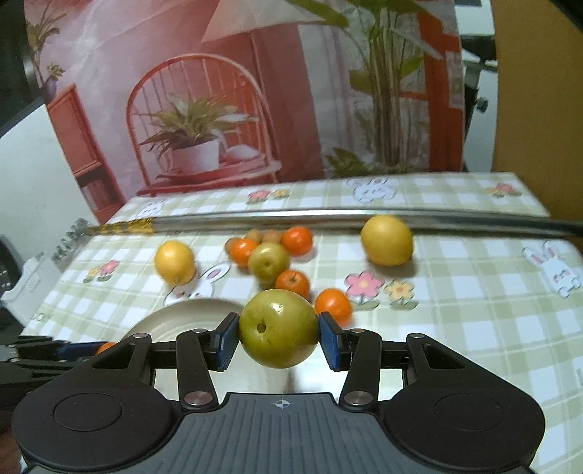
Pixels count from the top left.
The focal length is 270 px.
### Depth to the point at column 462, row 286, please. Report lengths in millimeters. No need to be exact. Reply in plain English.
256 mm or so.

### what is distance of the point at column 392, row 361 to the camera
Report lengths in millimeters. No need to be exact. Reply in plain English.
Estimated at 87 mm.

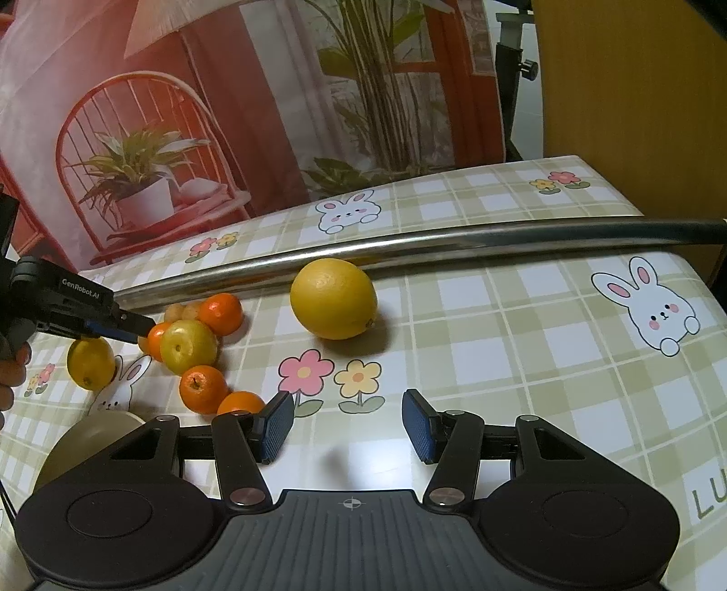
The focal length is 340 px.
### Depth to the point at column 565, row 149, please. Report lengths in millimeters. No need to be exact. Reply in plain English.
381 mm or so.

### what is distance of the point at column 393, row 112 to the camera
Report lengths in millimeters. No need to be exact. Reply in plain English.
Estimated at 524 mm.

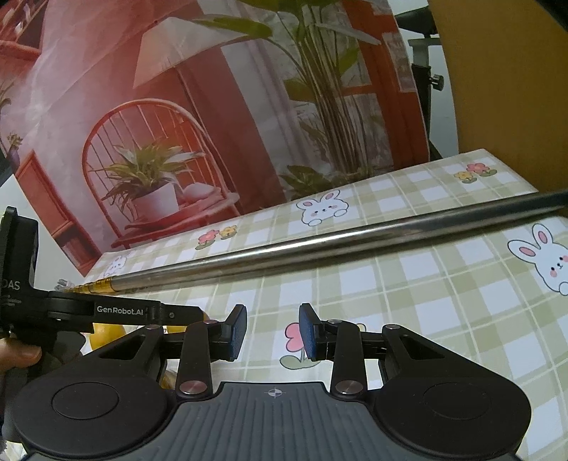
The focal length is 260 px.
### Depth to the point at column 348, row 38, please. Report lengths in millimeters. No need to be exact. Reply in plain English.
430 mm or so.

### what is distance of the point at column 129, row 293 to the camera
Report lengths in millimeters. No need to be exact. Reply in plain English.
Estimated at 423 mm.

